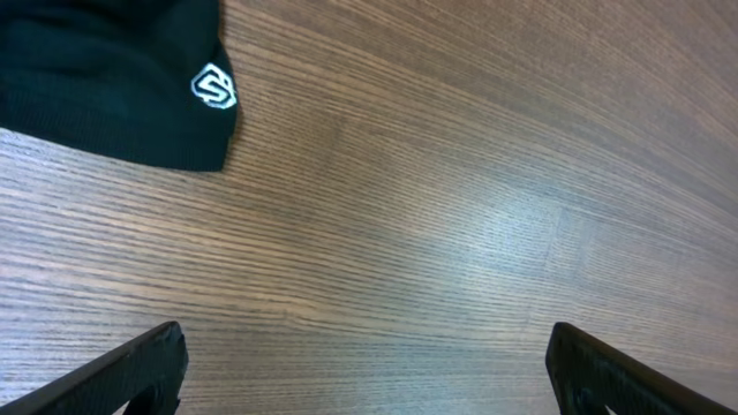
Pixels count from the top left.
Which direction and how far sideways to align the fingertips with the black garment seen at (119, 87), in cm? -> 8.4 cm left
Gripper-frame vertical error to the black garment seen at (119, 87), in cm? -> 5.4 cm up
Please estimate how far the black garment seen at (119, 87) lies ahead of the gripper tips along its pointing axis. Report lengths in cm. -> 6.0 cm
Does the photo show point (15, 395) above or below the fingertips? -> below
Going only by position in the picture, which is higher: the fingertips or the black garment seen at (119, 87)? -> the black garment seen at (119, 87)
